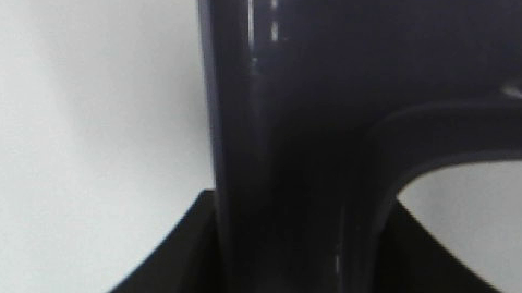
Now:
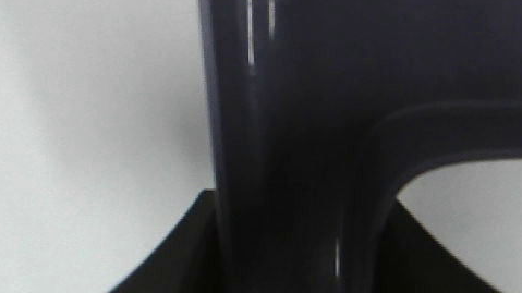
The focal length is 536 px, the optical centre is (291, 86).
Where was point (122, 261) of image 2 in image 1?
hidden
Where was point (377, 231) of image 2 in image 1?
on the gripper
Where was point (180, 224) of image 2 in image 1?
on the gripper
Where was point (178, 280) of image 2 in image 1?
on the gripper
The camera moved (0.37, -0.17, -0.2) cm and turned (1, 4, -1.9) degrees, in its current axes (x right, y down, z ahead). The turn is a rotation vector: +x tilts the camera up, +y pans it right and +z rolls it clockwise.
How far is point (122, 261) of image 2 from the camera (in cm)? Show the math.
Same point in image 1: hidden, so can't triangulate
Depth ≈ 16.5 cm
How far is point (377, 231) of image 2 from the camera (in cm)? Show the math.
Same point in image 1: it moves with the camera, so can't triangulate
Depth ≈ 10.5 cm
